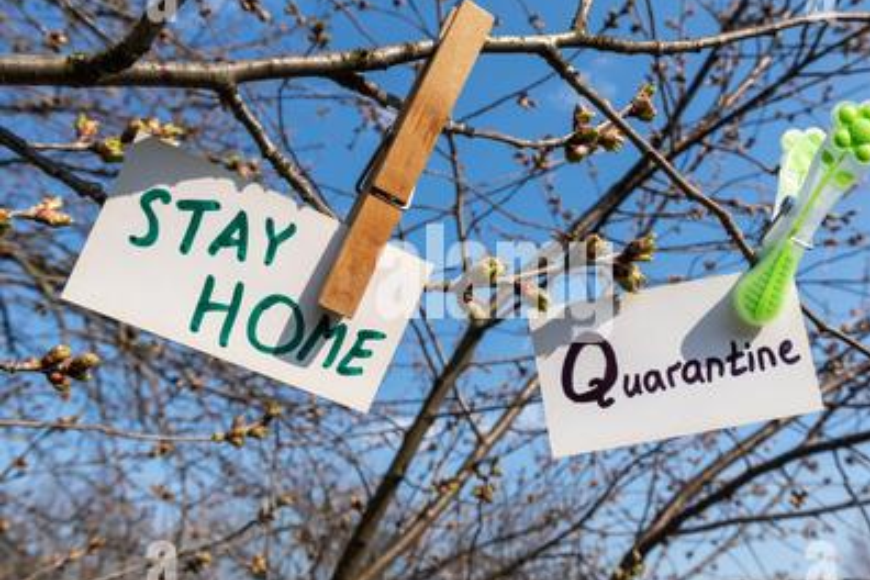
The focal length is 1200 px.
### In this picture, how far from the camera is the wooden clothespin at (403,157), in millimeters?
308 mm

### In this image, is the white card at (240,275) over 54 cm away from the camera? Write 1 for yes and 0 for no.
0

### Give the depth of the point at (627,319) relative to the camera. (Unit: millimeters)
340 mm

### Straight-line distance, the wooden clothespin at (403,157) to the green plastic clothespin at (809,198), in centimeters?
10.9 cm

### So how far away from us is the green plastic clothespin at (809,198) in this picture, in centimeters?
32.1 cm

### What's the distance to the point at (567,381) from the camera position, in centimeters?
33.2 cm

